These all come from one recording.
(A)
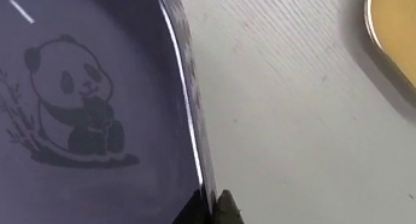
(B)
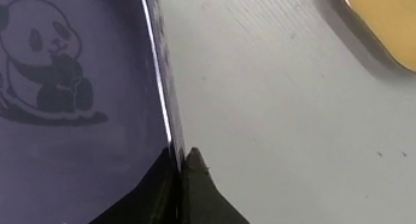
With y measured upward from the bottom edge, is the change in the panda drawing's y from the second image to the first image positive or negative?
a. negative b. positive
a

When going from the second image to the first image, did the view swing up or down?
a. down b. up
b

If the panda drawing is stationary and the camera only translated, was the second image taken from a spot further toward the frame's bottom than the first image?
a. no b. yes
b

